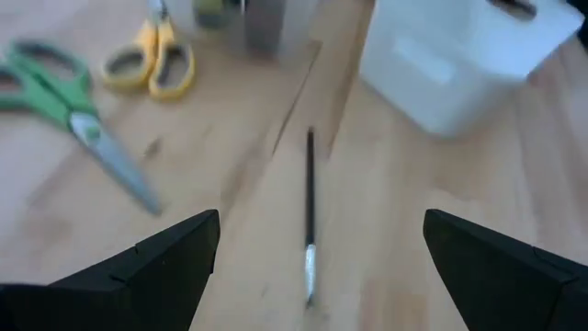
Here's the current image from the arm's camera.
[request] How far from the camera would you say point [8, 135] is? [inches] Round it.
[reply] Approx. 8 in.
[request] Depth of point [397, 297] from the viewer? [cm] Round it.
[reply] Approx. 20 cm.
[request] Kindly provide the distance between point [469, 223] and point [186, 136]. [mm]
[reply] Approx. 208 mm.
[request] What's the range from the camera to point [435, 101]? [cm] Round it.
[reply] Approx. 26 cm.
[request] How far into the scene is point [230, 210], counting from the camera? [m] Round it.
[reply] Approx. 0.21 m.
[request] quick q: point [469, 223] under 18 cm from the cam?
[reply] Yes.
